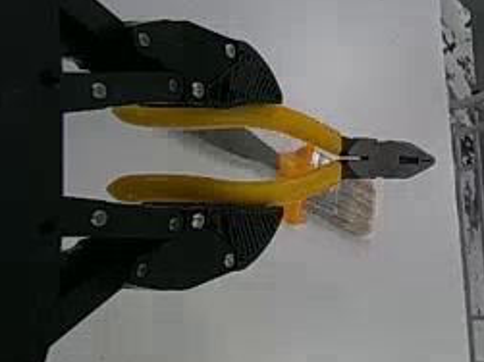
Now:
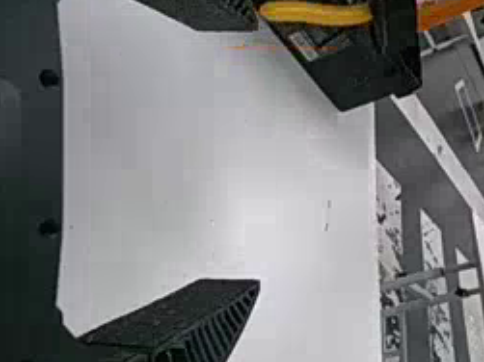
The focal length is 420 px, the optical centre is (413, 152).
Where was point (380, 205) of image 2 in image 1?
[449, 31]
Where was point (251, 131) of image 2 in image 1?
out of view
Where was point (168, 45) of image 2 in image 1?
out of view
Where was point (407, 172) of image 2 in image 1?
out of view
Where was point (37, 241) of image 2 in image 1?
on the gripper
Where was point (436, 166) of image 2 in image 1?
out of view
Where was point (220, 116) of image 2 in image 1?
out of view
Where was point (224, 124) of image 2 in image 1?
out of view
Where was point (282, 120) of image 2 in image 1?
out of view
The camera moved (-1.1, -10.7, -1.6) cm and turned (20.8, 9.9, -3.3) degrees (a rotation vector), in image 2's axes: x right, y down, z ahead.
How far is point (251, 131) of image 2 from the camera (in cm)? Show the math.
Match in image 1: out of view, so can't triangulate
Depth ~ 48.6 cm
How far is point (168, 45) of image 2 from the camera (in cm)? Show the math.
Match in image 1: out of view, so can't triangulate
Depth ~ 41.2 cm
